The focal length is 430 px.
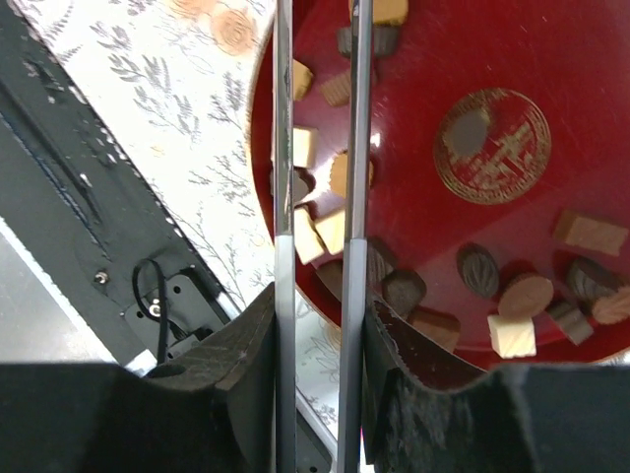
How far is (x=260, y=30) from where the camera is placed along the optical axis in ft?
0.896

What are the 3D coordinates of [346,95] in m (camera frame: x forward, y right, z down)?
(0.250, 0.019, -0.083)

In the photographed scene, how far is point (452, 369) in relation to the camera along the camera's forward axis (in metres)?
0.075

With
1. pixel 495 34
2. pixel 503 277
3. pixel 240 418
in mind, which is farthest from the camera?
pixel 503 277

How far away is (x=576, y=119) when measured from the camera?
0.252m

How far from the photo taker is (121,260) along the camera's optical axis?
1.075 ft

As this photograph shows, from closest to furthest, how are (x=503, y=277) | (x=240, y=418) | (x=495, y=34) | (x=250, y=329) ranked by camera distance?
(x=240, y=418) → (x=250, y=329) → (x=495, y=34) → (x=503, y=277)

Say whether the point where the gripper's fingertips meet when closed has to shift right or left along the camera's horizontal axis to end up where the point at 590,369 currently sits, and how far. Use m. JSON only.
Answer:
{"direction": "right", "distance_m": 0.020}

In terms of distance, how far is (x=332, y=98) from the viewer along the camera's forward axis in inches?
10.00

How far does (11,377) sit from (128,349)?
0.346 meters

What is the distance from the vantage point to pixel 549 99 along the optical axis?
0.826 ft

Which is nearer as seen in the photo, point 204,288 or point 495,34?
point 495,34

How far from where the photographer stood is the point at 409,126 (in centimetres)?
26.8

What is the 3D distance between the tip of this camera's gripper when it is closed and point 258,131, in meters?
0.150

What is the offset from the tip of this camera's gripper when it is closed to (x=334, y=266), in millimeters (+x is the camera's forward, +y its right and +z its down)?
(138, 11, 0)

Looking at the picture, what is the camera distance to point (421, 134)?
26.8 cm

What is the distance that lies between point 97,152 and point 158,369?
282 millimetres

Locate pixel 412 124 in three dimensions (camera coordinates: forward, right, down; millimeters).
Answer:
(268, 62, -70)

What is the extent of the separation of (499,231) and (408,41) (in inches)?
5.20

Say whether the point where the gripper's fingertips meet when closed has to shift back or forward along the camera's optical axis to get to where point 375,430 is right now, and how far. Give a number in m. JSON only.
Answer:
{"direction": "back", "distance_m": 0.067}

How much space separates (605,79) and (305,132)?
0.180 meters

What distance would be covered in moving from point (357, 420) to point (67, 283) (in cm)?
30.8

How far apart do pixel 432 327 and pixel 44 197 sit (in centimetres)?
30.1

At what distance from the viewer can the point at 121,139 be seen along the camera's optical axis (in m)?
0.307

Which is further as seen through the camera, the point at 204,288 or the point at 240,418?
the point at 204,288

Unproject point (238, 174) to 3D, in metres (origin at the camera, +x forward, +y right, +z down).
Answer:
(0.299, -0.053, -0.043)

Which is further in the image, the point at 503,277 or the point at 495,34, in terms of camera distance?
the point at 503,277
